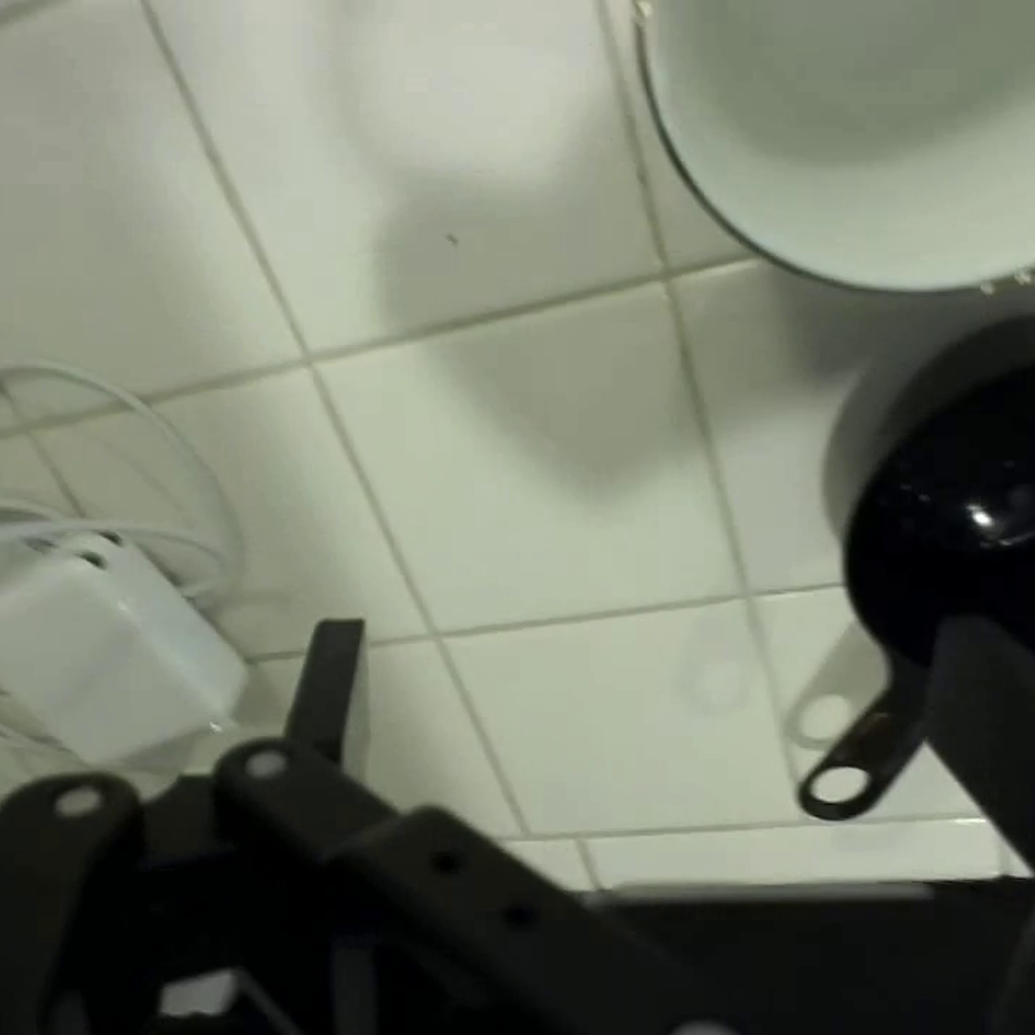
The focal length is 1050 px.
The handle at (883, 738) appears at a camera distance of 35.8 cm.
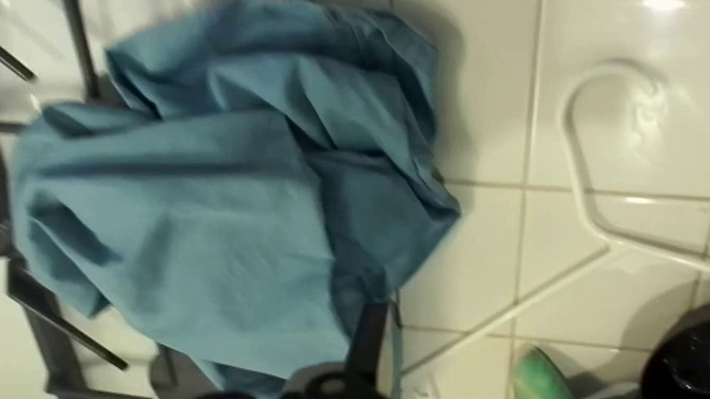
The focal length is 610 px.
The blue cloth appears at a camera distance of 31.9 cm.
